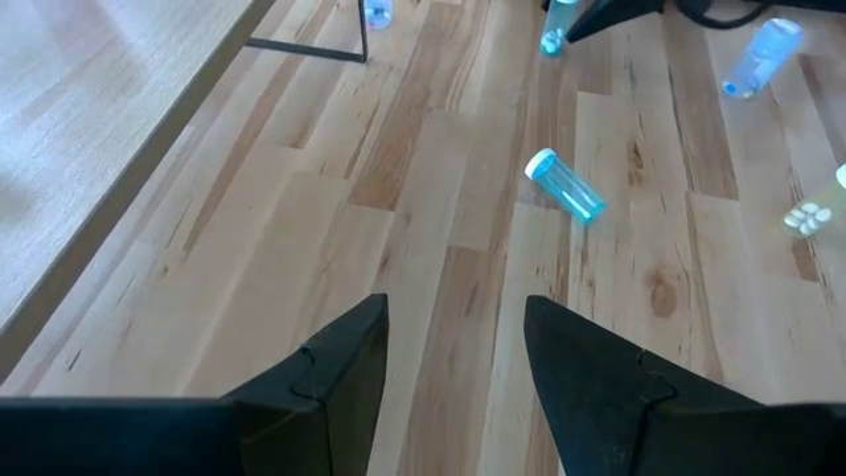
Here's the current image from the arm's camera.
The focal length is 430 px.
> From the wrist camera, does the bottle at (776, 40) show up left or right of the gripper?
right
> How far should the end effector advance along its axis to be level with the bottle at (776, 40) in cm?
around 30.0 cm
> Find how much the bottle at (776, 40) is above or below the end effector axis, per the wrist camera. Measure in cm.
up: 9.3 cm
